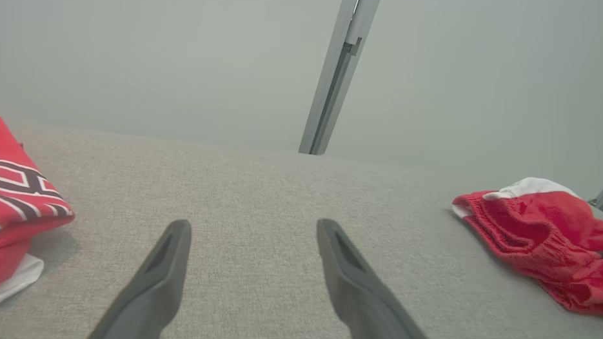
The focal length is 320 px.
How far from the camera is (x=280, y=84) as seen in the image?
0.664 meters

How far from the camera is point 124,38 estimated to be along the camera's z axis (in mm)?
548

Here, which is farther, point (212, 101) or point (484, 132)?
point (484, 132)

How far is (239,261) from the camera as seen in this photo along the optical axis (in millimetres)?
212

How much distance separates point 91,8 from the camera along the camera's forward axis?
0.513 m

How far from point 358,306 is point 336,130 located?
2.298ft

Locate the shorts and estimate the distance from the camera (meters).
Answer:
(549, 243), 0.274 meters

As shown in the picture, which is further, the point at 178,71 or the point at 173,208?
the point at 178,71

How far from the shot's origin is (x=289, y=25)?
2.028 feet

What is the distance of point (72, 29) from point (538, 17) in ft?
2.945

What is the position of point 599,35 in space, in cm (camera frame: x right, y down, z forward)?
(64.6, -29.2, 77.0)

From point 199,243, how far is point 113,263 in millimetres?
58

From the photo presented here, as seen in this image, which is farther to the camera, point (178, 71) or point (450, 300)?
point (178, 71)

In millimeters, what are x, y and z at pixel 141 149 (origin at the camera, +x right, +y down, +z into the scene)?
(-173, -22, 330)

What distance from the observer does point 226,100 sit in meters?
0.649

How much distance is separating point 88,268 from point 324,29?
594mm

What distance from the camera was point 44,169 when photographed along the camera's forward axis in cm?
24.8

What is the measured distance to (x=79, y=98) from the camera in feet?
1.857
